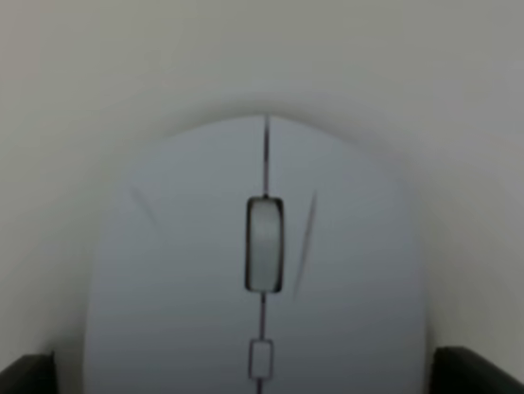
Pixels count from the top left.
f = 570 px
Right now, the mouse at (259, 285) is 35 mm from the gripper tips.
